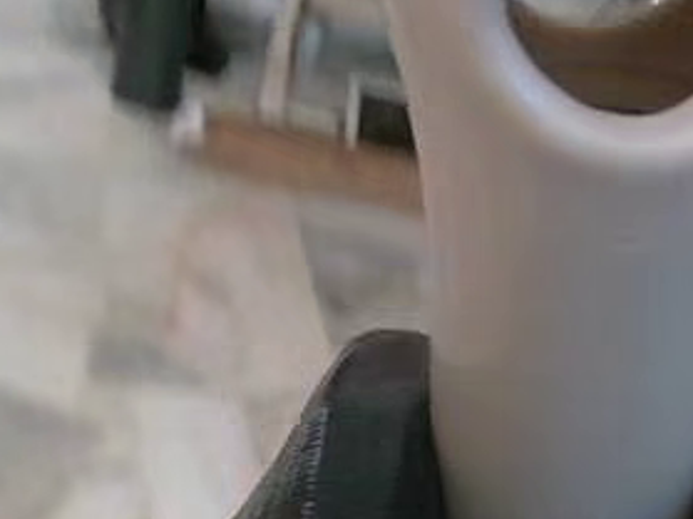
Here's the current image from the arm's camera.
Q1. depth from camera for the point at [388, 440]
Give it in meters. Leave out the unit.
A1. 0.071

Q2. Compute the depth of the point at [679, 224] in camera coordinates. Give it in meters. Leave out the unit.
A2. 0.061

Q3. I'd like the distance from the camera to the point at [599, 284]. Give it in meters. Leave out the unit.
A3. 0.060

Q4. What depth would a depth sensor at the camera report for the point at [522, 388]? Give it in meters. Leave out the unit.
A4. 0.063

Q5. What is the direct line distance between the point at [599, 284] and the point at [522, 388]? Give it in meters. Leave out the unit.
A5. 0.009

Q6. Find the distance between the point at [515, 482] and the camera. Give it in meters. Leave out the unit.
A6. 0.067

